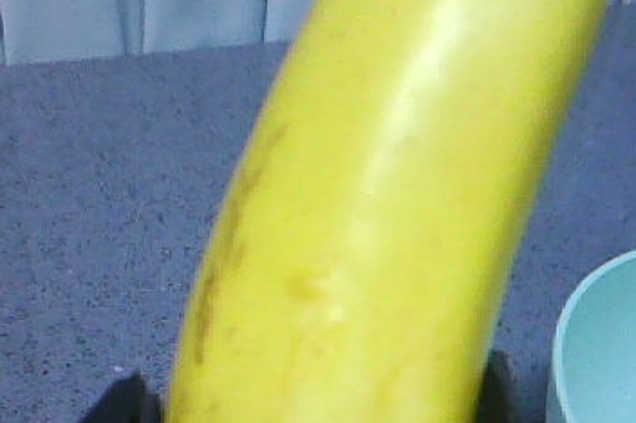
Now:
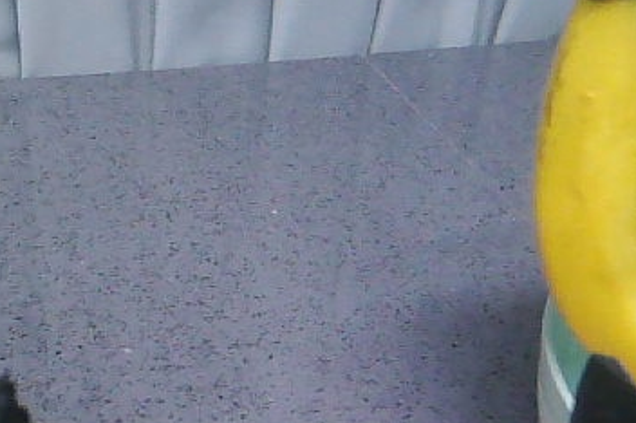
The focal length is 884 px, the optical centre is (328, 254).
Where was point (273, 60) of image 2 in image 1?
[270, 40]
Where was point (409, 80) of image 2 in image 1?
hidden
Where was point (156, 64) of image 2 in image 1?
[146, 47]
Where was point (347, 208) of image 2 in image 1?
hidden
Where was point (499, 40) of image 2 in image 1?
hidden
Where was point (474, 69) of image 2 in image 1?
hidden
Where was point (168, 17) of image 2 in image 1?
out of view
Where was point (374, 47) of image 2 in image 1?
hidden
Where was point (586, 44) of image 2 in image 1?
moved
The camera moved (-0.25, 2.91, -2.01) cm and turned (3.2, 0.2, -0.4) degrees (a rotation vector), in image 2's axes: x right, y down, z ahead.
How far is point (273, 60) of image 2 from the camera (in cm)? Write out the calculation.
Match in image 1: (270, 40)
Lens distortion: small
Corrected for the turn = (270, 40) rotated by (-3.2, -0.2, 0.4) degrees = (269, 91)
Disparity in y = 91 - 60 = 31 px
Pixels from centre = 91 - 254 = -163 px
Depth = (focal length × move down - pixels from centre × move ahead) / disparity = (884 × 2.91 - (-163) × (-2.01)) / 31 = (2572.44 - 327.63) / 31 = 2244.81 / 31 = 72.4 cm
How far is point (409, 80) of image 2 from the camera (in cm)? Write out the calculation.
Match in image 1: hidden, so can't triangulate
Estimated depth ≈ 71.9 cm
